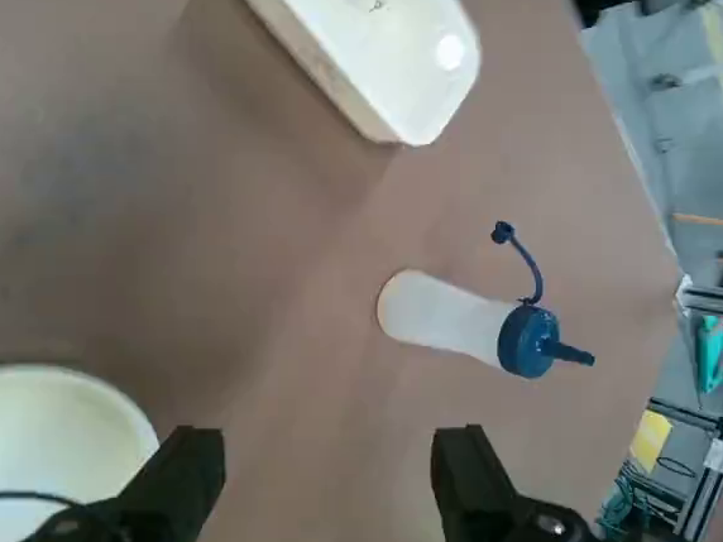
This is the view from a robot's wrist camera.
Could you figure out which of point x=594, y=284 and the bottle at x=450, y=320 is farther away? point x=594, y=284
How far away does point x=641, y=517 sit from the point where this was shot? ~89.5in
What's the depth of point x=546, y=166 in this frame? ~23.2in
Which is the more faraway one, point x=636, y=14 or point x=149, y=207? point x=636, y=14
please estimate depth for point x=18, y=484 ~12.3in
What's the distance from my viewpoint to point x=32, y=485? ~12.5in
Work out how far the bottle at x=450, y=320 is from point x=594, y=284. ~14.6in
